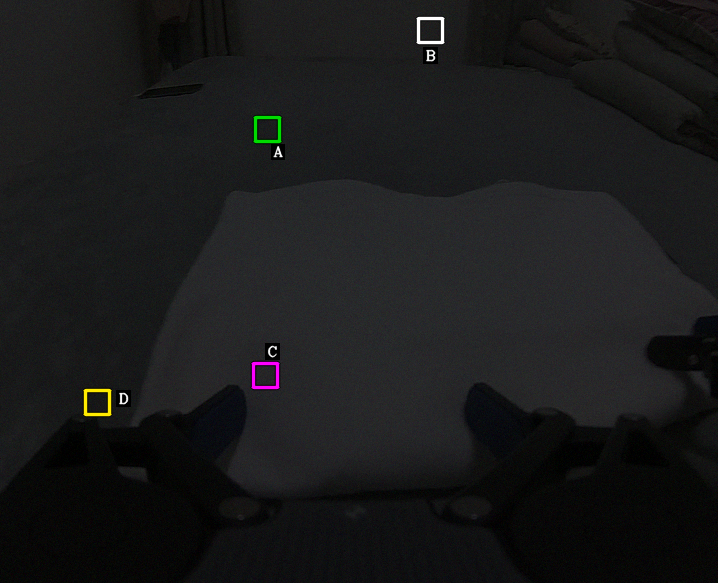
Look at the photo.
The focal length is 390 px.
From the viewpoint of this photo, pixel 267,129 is 0.496 metres away.
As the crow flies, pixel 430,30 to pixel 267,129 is 2.268 metres.
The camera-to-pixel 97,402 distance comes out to 0.161 metres.
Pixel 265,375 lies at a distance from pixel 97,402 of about 0.099 metres.
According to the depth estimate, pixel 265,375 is 0.153 metres from the camera.
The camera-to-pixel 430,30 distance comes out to 2.107 metres.
